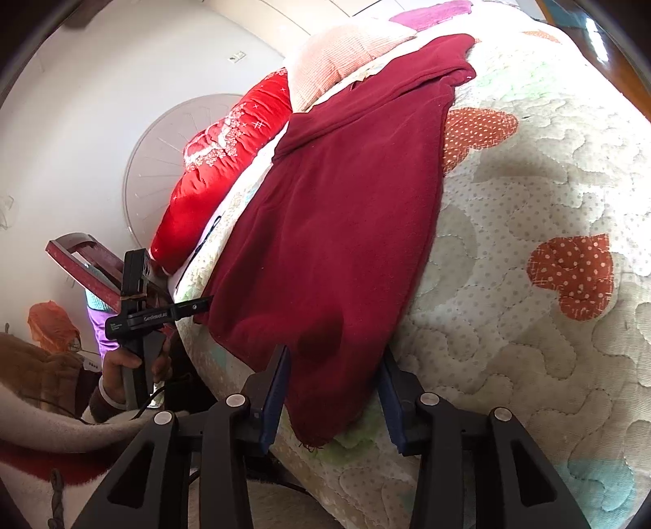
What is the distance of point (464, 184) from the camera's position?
0.402 ft

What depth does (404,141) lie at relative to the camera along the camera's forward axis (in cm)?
16.6

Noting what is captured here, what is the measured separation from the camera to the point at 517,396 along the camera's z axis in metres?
0.066

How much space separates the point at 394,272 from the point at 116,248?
1.908 m

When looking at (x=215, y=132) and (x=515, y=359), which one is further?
(x=215, y=132)

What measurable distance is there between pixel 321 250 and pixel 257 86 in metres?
0.924

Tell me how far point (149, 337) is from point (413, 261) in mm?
313

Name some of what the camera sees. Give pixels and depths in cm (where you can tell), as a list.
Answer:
- red pillow [220, 163]: 67.5 cm
- pink pillow [342, 57]

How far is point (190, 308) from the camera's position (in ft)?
0.899

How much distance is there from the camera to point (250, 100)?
2.189 feet

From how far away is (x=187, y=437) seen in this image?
0.064 meters

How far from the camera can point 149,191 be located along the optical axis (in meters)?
1.294

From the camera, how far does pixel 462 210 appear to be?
0.118m

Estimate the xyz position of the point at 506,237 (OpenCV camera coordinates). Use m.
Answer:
(0.084, -0.024, 0.094)

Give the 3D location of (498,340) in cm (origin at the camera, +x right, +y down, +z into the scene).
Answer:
(6.8, 2.0, 8.1)

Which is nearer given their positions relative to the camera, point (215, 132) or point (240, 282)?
point (240, 282)

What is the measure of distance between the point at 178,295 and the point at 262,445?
596 mm

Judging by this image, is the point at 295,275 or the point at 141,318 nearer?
the point at 295,275
